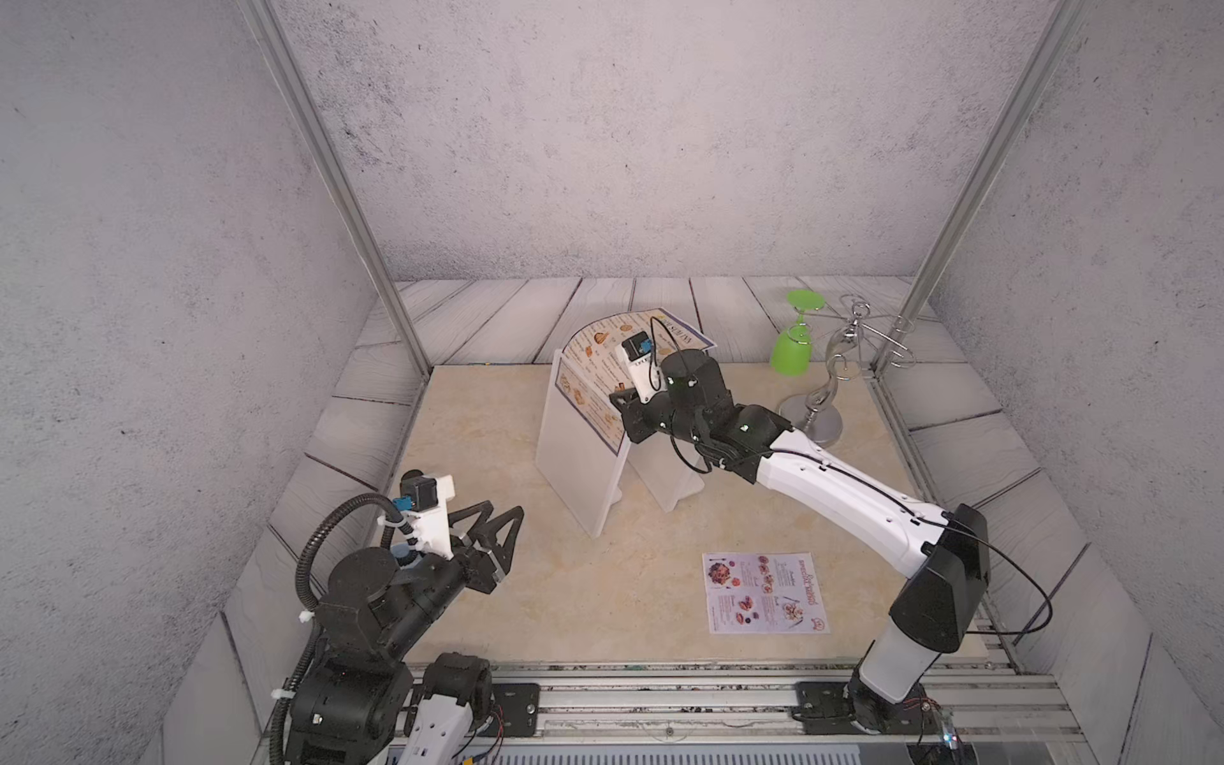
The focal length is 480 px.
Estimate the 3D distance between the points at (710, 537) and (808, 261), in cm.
62.5
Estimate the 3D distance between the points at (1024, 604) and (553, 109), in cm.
117.5
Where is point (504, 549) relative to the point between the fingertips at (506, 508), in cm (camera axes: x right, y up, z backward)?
0.9, -3.8, 4.7
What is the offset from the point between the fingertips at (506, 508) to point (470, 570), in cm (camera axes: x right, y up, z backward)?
-1.7, -4.8, 9.2
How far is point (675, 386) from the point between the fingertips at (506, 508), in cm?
26.8
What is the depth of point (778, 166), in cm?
90.2
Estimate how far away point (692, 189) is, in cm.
93.3
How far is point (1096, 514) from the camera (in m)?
0.699
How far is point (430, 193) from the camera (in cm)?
93.3
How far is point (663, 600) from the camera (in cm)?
86.1
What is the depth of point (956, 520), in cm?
45.8
